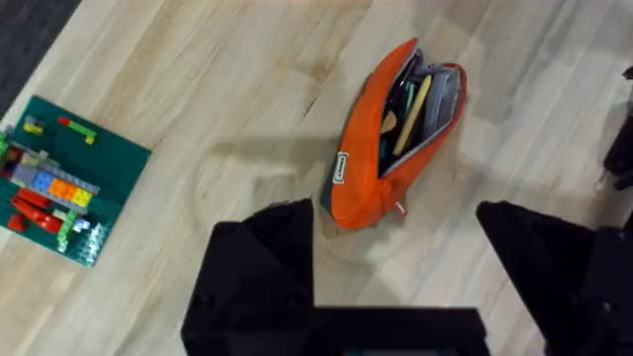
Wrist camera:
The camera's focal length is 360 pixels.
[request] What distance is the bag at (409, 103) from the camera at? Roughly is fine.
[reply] 44 centimetres
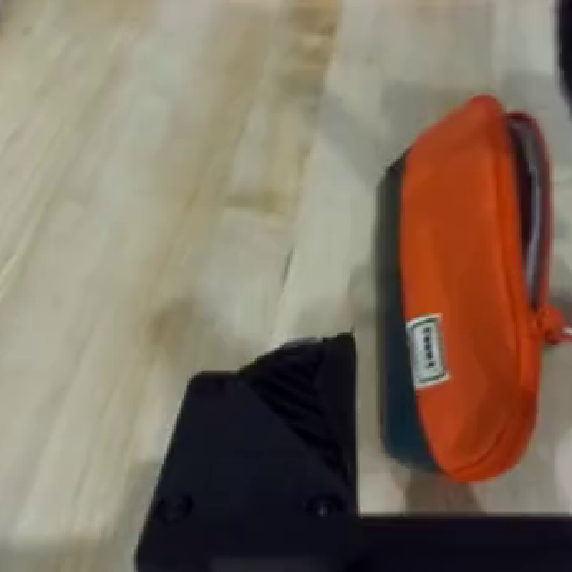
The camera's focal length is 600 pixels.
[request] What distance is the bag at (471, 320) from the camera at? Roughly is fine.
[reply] 30 centimetres
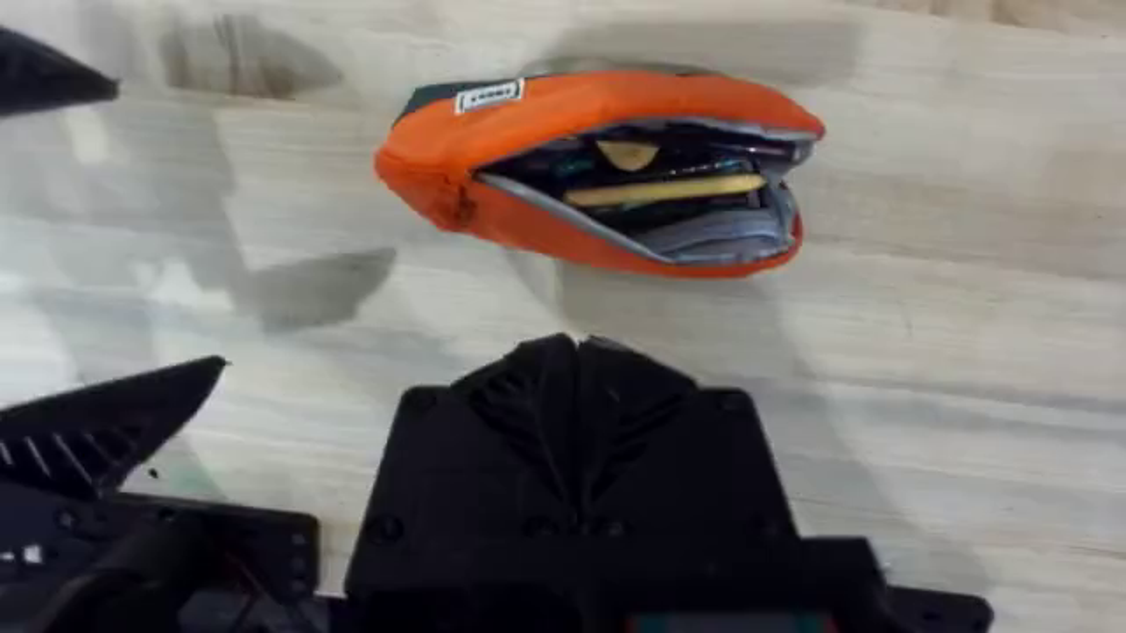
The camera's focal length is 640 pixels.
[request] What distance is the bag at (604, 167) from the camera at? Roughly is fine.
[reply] 35 centimetres
